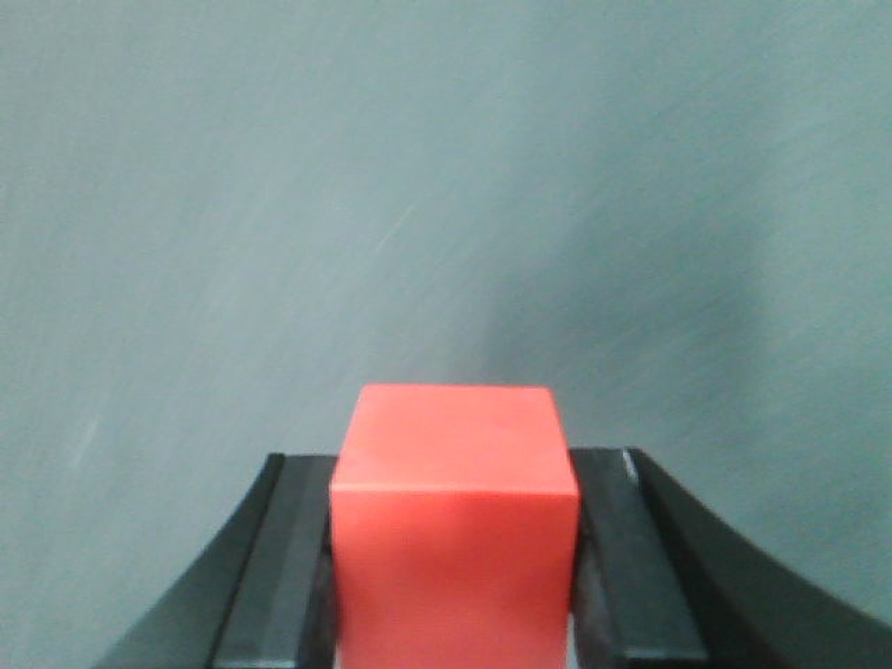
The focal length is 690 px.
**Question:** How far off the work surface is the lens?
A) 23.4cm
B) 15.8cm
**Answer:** A

